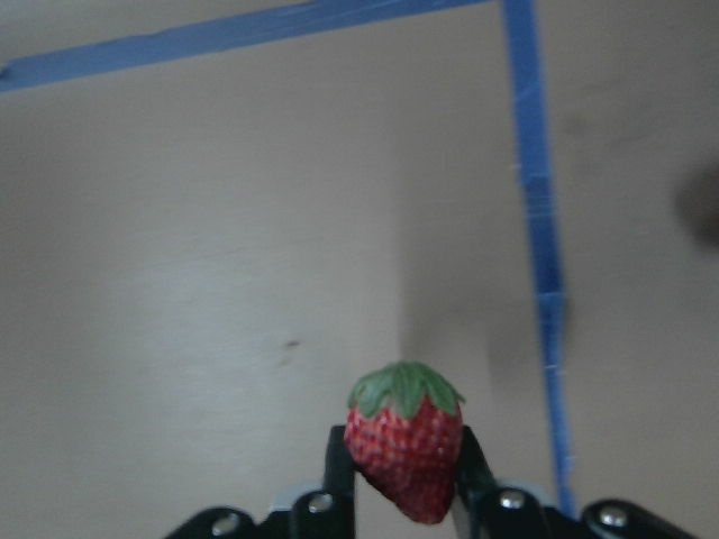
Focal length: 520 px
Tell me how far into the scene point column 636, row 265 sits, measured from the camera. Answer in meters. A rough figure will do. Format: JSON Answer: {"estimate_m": 0.17}
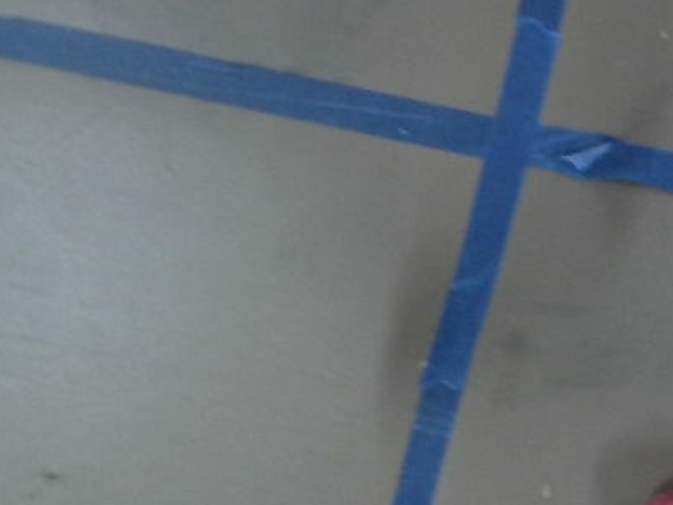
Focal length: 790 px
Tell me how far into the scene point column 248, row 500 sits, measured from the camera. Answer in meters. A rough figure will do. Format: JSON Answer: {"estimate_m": 0.21}
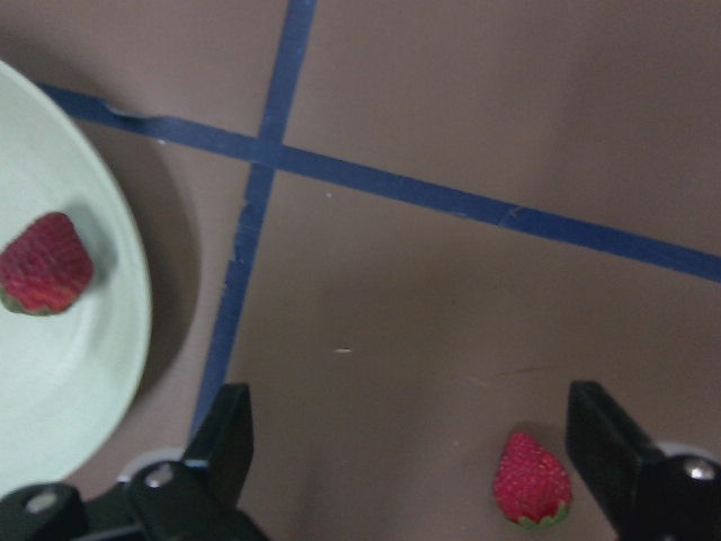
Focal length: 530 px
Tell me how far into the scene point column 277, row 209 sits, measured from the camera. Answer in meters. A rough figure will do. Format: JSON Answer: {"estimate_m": 0.21}
